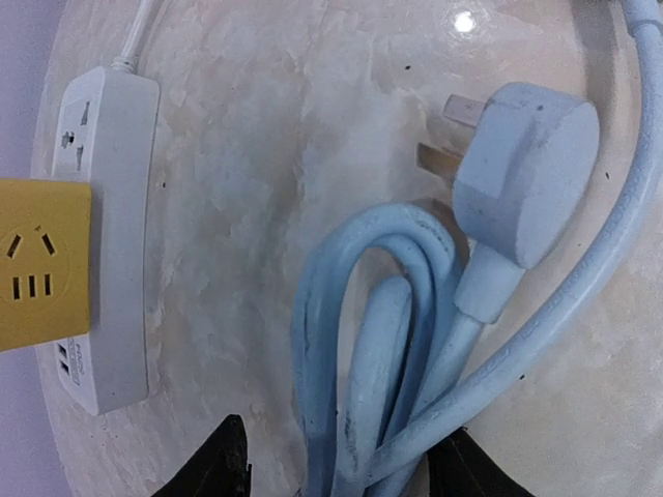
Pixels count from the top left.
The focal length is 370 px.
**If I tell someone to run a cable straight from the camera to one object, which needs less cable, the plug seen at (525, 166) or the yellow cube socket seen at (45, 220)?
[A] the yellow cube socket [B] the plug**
[B]

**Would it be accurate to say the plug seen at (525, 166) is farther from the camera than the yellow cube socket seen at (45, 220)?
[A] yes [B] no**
[B]

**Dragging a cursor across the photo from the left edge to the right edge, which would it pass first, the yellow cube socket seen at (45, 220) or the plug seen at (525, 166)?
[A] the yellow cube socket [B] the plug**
[A]

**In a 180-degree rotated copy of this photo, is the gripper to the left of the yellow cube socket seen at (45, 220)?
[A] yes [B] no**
[A]

